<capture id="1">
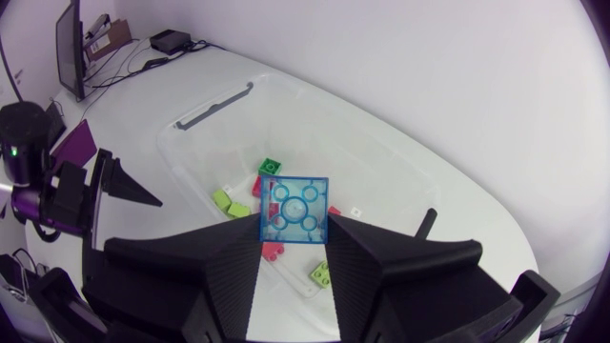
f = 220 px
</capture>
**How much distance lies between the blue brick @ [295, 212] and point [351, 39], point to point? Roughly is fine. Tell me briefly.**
About 47 cm.

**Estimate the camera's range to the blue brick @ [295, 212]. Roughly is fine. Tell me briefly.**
It's 10 cm away.

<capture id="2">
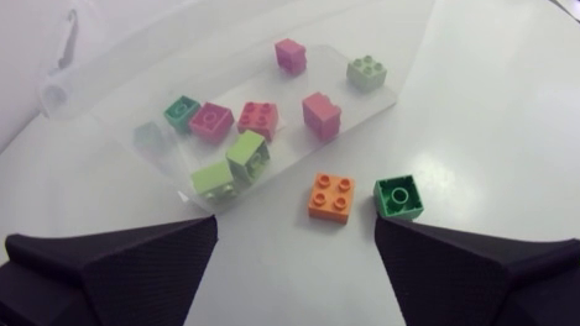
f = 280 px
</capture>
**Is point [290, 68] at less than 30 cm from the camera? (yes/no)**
Yes.

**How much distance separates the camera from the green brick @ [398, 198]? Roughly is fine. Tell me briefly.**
It's roughly 21 cm from the lens.

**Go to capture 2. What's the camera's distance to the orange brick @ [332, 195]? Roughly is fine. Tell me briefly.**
Roughly 21 cm.

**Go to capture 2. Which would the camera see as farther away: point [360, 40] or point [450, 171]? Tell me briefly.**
The farther one is point [450, 171].

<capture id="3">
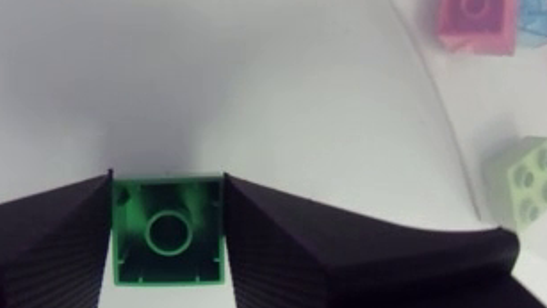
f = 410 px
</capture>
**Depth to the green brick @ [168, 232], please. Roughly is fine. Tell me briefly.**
11 cm from the camera.

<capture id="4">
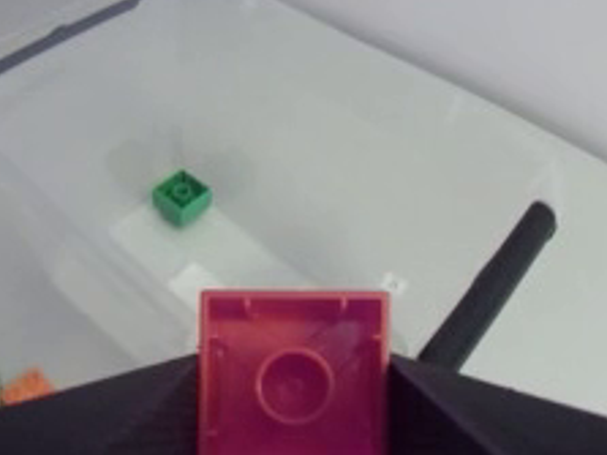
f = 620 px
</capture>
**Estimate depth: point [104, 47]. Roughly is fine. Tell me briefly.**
Close to 36 cm.

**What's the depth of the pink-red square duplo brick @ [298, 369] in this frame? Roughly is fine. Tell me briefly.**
I'd say 10 cm.

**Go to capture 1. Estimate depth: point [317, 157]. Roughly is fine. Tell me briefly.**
30 cm or so.

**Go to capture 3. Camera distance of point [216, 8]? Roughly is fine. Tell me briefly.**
15 cm from the camera.

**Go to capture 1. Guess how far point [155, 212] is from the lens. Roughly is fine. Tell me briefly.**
That's 33 cm.

